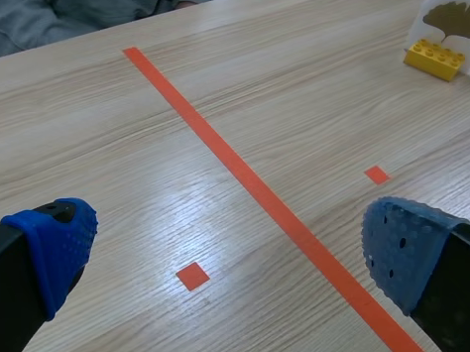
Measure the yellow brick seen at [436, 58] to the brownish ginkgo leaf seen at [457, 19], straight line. 1.9 inches.
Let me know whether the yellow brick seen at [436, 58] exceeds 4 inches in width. No.
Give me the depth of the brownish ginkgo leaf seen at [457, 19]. 18.8 inches.
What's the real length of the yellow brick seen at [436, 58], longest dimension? 2.6 inches.
